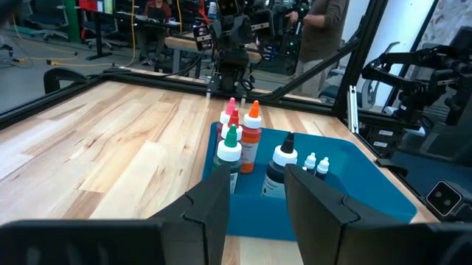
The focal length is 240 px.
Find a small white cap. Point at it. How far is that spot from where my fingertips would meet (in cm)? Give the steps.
Where the fingertips would meet: pixel (260, 176), depth ≈ 11.0 cm
Small white cap: pixel (228, 154), depth ≈ 27.3 cm
Forward = object depth − fingertip depth = 27.3 − 11.0 = 16.3 cm
Right of the fingertips ≈ -2.0 cm
Down from the fingertips ≈ 0.3 cm
Distance = √(forward² + right² + down²) = √(16.3² + (-2.0)² + 0.3²) = 16.4 cm
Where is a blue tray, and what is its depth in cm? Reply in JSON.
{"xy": [259, 220], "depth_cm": 27.2}
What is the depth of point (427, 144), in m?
1.61
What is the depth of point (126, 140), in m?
0.44
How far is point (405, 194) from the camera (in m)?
0.44
